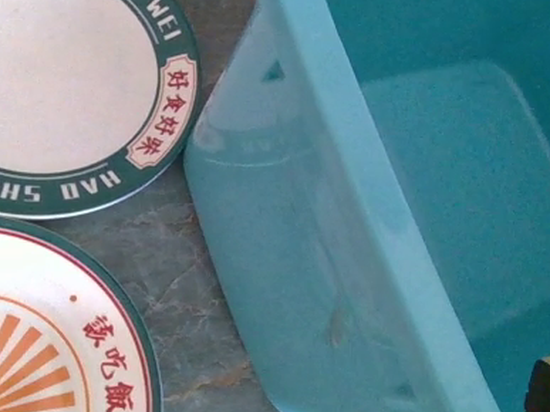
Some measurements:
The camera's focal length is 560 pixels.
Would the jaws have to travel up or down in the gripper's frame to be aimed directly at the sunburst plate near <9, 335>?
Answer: Down.
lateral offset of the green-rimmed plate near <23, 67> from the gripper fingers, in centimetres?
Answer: Left 12.7 centimetres.
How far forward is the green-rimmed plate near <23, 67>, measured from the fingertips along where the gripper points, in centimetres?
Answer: 23.6 centimetres.
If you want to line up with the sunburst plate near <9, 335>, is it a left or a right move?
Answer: Left.
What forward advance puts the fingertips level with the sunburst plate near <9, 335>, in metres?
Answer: 0.136 metres.
